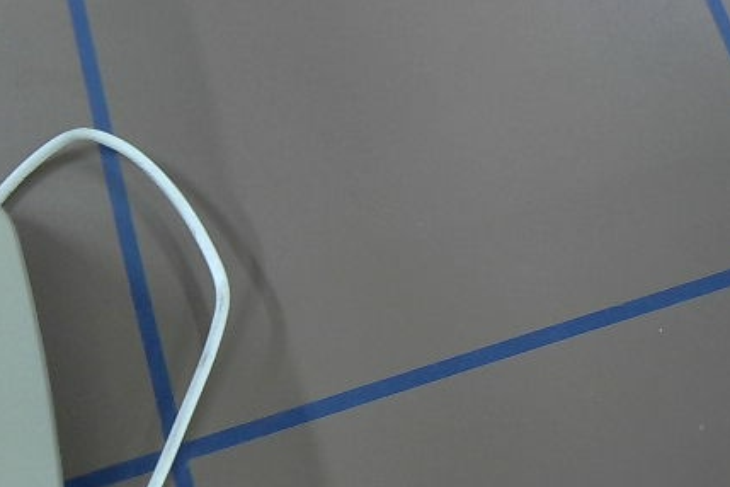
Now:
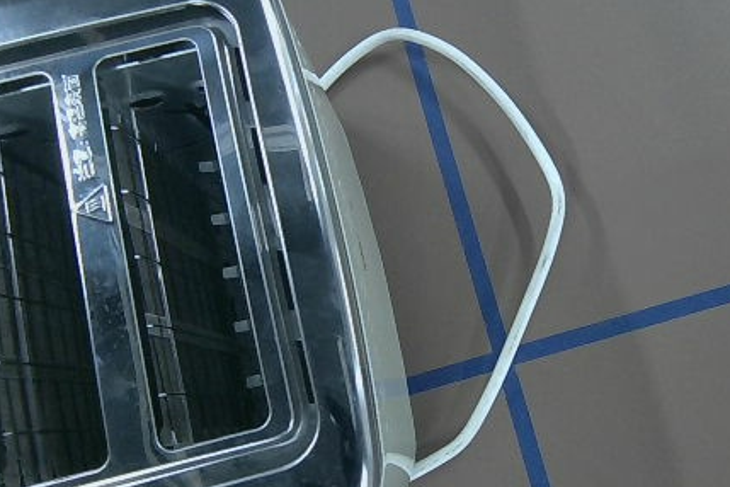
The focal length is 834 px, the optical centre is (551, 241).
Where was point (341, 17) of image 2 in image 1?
[35, 116]
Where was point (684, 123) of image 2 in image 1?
[370, 214]
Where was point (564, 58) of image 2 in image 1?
[255, 153]
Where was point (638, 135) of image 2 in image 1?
[324, 227]
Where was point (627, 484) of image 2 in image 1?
out of view
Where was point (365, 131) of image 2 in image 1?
[51, 229]
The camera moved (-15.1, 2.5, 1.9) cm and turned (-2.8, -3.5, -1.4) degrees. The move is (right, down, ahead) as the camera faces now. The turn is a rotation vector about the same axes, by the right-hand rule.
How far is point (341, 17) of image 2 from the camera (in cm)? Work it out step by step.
Match in image 1: (35, 116)
Lens distortion: small
Corrected for the turn = (35, 116) rotated by (2.8, 3.5, 1.4) degrees = (102, 67)
Parallax in x = 102 - 341 = -239 px
Pixels from centre = 102 - 551 = -449 px
Depth = (focal length · move right - pixels from centre · move ahead) / parallax = (834 · (-15.1) - (-449) · 1.9) / (-239) = (-12593.4 - (-853.1)) / (-239) = -11740.3 / (-239) = 49.1 cm
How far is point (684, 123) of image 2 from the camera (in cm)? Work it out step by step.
Match in image 1: (370, 214)
Lens distortion: small
Corrected for the turn = (370, 214) rotated by (2.8, 3.5, 1.4) degrees = (423, 170)
Parallax in x = 423 - 684 = -261 px
Pixels from centre = 423 - 551 = -128 px
Depth = (focal length · move right - pixels from centre · move ahead) / parallax = (834 · (-15.1) - (-128) · 1.9) / (-261) = (-12593.4 - (-243.2)) / (-261) = -12350.2 / (-261) = 47.3 cm
